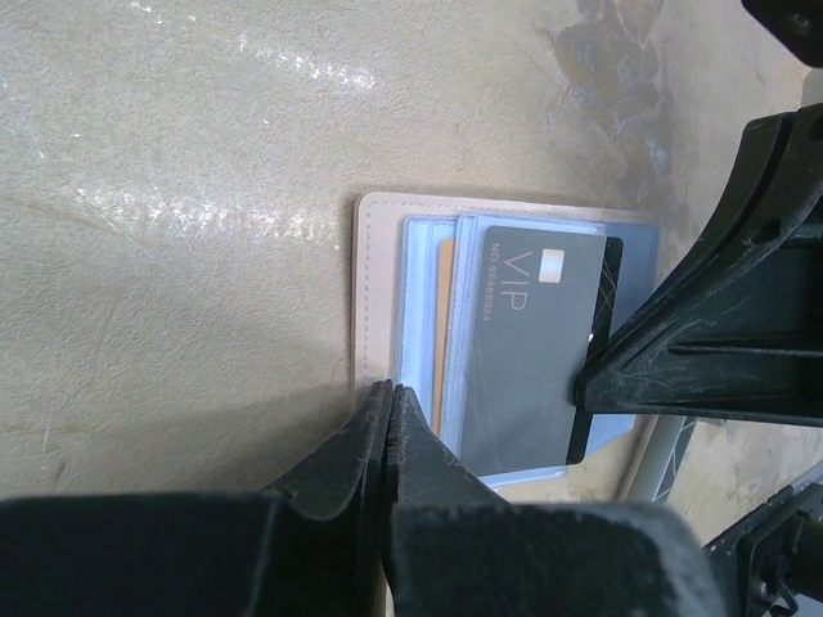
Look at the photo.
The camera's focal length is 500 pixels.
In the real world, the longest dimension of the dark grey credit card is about 84 mm.
